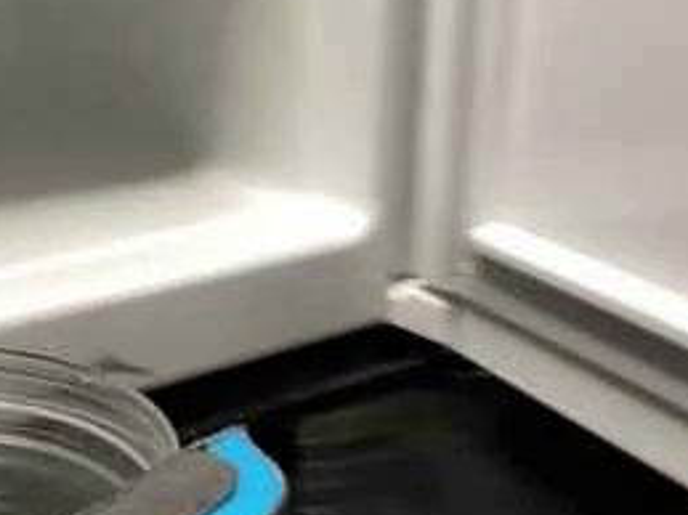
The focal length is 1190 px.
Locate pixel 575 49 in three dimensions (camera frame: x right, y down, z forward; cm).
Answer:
(5.7, -5.1, 31.1)

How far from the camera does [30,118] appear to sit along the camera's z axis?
0.531m

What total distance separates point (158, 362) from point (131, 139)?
164mm

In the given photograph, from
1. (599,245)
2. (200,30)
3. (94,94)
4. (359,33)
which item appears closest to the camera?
(599,245)

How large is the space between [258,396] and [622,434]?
0.118 meters

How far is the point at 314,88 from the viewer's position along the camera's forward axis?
40.6 centimetres

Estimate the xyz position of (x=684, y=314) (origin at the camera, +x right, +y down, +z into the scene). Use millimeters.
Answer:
(78, 14, 287)

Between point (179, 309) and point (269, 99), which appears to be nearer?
point (179, 309)

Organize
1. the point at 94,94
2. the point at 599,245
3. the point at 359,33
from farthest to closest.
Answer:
1. the point at 94,94
2. the point at 359,33
3. the point at 599,245

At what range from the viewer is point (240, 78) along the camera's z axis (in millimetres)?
443

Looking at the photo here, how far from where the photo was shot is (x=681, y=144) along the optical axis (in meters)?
0.283

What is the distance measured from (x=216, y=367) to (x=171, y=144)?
5.51 inches

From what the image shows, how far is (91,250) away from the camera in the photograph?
36.9cm

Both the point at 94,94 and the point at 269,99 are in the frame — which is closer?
the point at 269,99

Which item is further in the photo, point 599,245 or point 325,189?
point 325,189

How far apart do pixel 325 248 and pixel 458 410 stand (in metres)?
0.079

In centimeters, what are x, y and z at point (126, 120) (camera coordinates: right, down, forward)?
(-9.4, -5.9, 51.4)

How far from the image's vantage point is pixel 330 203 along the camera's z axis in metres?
0.408

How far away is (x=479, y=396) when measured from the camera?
1.406 ft

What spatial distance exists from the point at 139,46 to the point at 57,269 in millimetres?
177

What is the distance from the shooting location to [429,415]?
0.416 metres

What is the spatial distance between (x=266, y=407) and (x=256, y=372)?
0.64 inches

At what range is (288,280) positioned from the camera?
0.384 metres
